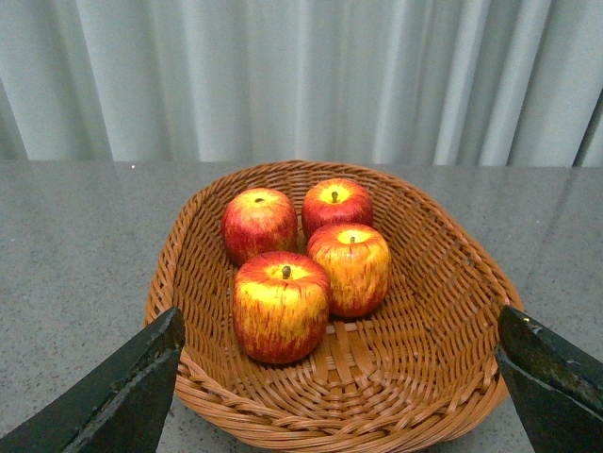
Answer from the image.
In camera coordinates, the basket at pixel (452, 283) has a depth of 29 centimetres.
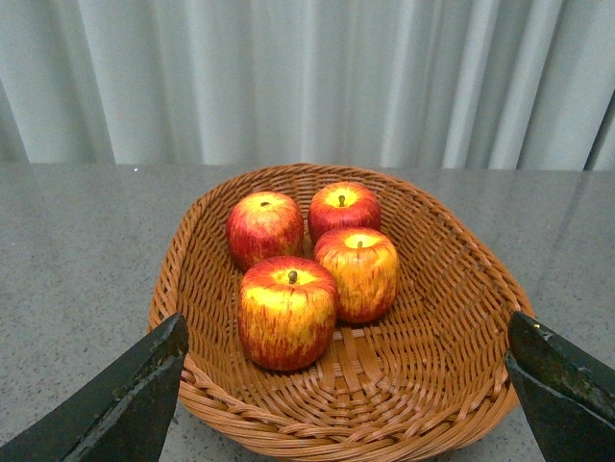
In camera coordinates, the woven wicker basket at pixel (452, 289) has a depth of 30 centimetres.
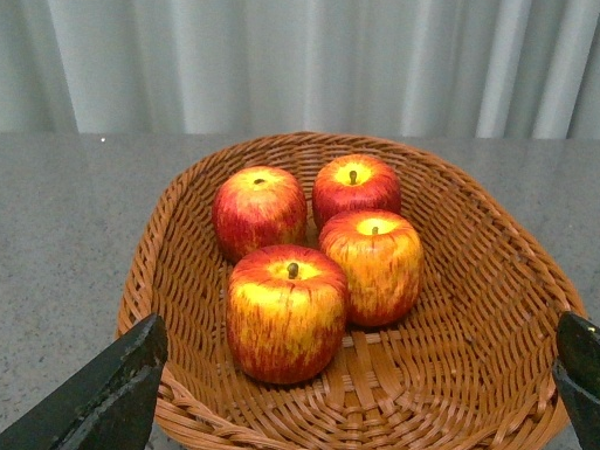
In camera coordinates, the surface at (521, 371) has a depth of 23 centimetres.
